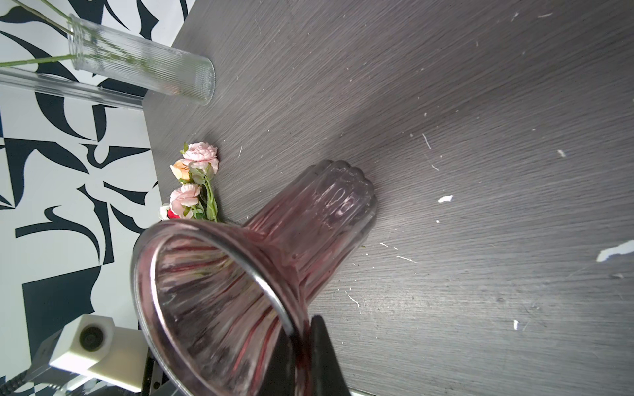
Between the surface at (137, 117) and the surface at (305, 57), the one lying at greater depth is the surface at (137, 117).
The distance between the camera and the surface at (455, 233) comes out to 21.6 cm.
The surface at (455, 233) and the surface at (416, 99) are 13.2 cm apart.
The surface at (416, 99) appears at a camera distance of 22.8 cm.
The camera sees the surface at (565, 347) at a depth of 17.6 cm.
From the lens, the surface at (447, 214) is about 21.9 cm away.
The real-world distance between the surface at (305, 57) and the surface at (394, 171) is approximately 19.5 cm.
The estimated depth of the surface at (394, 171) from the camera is 24.7 cm.
